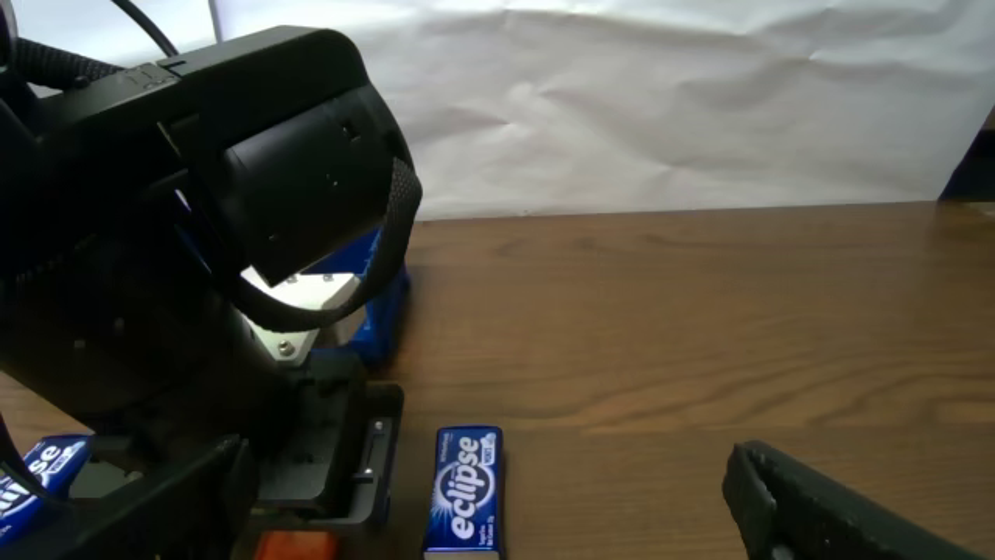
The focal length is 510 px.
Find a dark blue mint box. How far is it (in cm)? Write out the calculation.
Pixel: (464, 534)
Edges: (432, 493), (502, 493)
Size in pixels = 502 - 432 = 70 px
Actual size ≈ 3.6 cm
Depth = focal length × actual size / size in pixels = 510 × 3.6 / 70 = 26.2 cm
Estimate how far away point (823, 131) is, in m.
0.554
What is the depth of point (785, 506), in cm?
7.4
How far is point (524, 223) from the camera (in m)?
0.603
